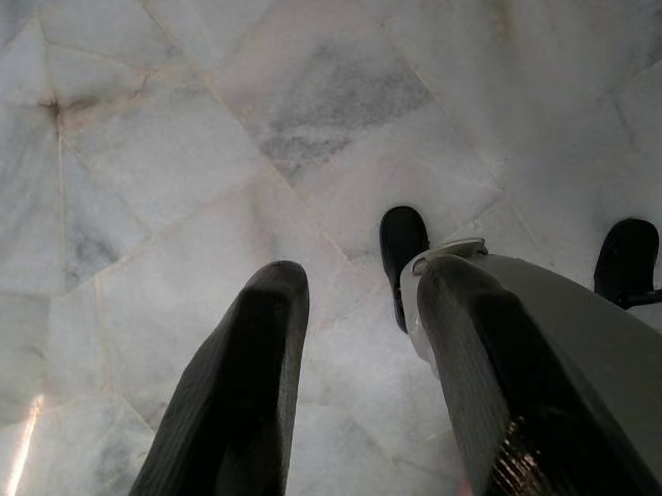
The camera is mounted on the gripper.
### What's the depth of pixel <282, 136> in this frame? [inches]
25.9 inches

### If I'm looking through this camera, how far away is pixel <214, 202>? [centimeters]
68.1 centimeters

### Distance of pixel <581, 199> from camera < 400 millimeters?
nope

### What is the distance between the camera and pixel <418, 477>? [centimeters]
70.4 centimeters

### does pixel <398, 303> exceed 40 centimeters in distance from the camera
yep

